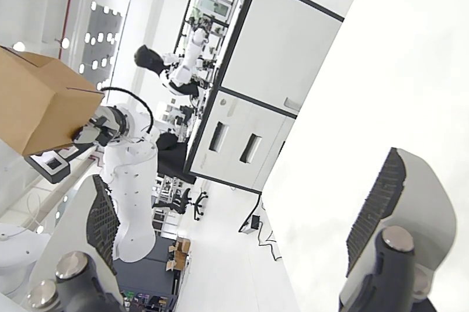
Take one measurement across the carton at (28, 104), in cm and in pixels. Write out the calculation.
Actual size ≈ 11.3 cm
Edges: (3, 141), (59, 60)
Size in the image = √((59 − 3)² + (141 − 60)²) = 98 px
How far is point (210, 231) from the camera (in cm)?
392.2
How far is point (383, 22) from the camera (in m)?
0.521
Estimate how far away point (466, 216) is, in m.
0.279
